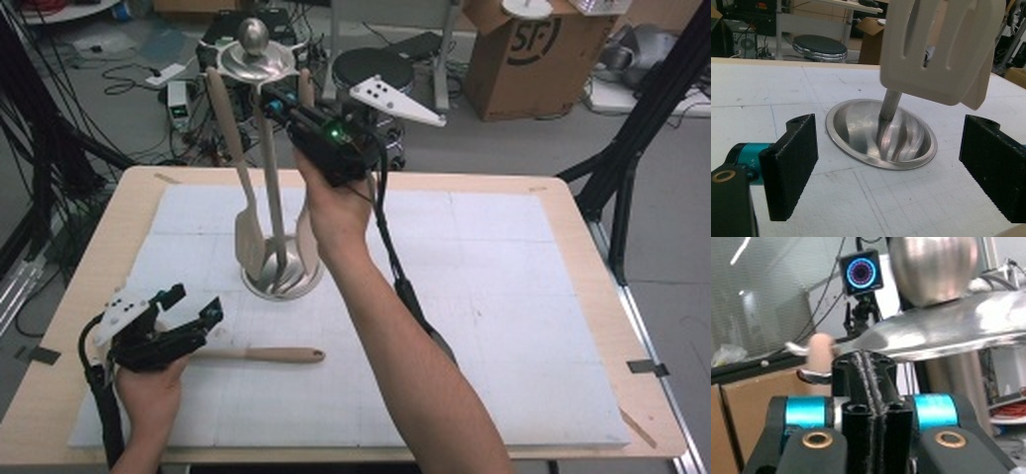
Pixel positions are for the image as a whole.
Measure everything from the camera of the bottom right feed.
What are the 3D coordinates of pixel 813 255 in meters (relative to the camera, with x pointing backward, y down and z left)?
(-3.018, -0.838, 0.472)

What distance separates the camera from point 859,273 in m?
1.183

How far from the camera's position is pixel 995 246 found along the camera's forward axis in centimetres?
362.7

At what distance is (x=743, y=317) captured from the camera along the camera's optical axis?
272.2 cm

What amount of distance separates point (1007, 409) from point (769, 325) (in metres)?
1.939

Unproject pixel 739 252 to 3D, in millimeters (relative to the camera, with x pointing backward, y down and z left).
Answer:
(-2712, -802, 1008)

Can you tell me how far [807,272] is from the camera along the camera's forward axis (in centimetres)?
298.9

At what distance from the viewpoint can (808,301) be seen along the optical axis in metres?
2.991

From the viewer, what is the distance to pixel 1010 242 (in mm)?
3497

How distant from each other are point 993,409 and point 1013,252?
5.084 feet

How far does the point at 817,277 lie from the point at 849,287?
1.935 m

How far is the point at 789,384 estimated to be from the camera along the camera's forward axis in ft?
6.077

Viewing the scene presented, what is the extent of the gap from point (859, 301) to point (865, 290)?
65mm

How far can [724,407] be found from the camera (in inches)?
68.71

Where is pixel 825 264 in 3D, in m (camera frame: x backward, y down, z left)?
(-3.067, -0.779, 0.381)

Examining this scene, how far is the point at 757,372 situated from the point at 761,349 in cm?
178.9

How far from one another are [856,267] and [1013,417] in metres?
1.994

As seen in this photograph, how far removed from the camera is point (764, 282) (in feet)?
9.215
